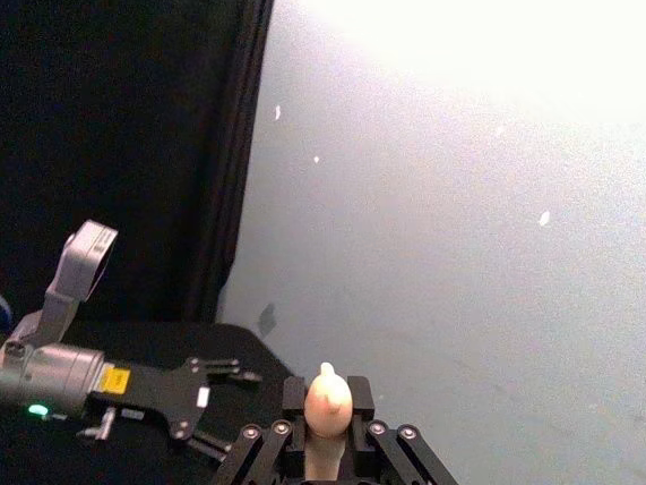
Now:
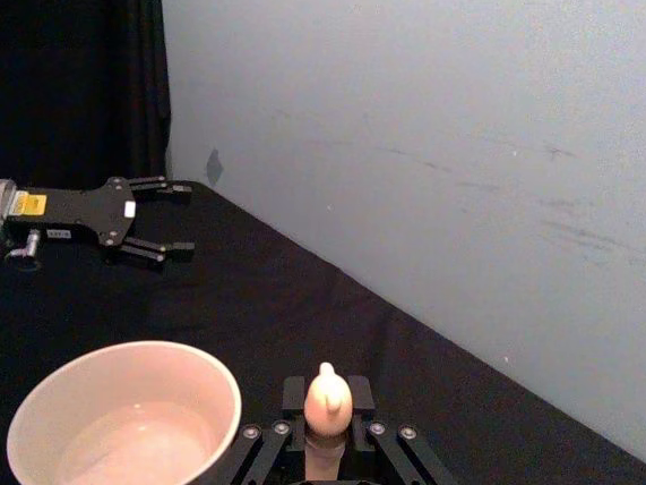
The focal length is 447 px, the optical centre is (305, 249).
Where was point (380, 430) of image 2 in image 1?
on the gripper
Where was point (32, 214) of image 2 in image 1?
[113, 392]
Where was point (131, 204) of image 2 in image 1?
[205, 391]
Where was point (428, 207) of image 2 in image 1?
[491, 431]
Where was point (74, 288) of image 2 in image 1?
[117, 445]
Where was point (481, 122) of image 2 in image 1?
[555, 364]
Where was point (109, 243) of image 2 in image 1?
[178, 435]
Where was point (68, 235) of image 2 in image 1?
[141, 416]
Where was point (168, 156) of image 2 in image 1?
[222, 295]
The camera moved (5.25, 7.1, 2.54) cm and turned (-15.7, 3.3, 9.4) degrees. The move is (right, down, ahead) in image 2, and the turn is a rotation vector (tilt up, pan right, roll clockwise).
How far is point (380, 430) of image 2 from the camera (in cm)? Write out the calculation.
In image 1: it moves with the camera, so can't triangulate
Depth ≈ 13.6 cm
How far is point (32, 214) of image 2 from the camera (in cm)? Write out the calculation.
In image 1: (113, 392)
Lens distortion: small
With the camera's turn undone = (113, 392) rotated by (15.7, -3.3, -9.4) degrees = (109, 297)
Parallax in y = 297 − 214 = 83 px
Pixels from centre = 297 − 249 = 48 px
Depth = (focal length × move down − pixels from centre × move ahead) / parallax = (447 × 7.1 − 48 × 2.54) / 83 = (3173.7 − 121.92) / 83 = 3051.78 / 83 = 36.8 cm
